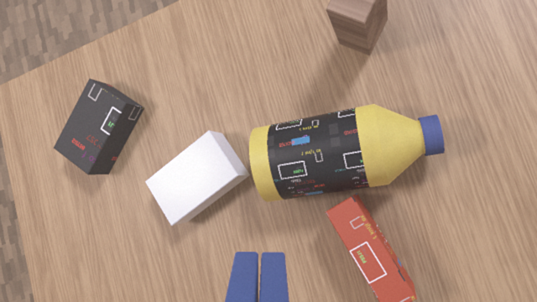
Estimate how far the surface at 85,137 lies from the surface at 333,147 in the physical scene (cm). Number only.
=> 25.4
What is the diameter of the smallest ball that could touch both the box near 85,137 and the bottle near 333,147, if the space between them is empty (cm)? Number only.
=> 13.7
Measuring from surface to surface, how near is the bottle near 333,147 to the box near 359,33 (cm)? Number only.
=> 4.8
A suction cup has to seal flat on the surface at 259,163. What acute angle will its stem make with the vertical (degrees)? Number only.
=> 1
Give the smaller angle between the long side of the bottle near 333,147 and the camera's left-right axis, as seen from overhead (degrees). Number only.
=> 9
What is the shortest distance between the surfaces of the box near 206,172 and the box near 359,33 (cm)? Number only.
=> 13.8
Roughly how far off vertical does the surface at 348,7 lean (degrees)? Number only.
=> 90
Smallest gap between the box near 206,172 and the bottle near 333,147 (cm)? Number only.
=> 2.4
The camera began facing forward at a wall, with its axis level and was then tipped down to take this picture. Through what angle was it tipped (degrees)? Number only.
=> 73
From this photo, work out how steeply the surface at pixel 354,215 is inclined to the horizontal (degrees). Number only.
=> 0
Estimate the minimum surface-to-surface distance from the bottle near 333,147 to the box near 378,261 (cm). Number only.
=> 0.4
